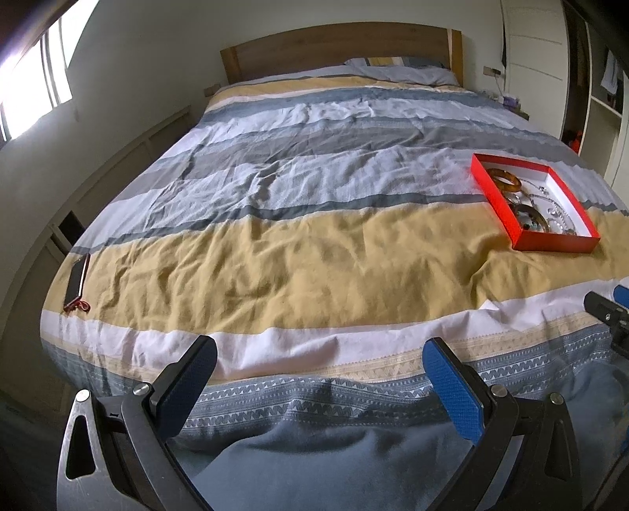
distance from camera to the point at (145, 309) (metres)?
The depth is 0.268 metres.

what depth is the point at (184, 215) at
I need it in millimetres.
Approximately 380 millimetres.

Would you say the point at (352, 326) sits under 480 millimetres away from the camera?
Yes

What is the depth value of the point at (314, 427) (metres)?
About 0.142 metres from the camera.

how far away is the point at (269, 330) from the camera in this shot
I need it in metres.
It's about 0.215 metres away.

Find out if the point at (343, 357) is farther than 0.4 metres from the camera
No

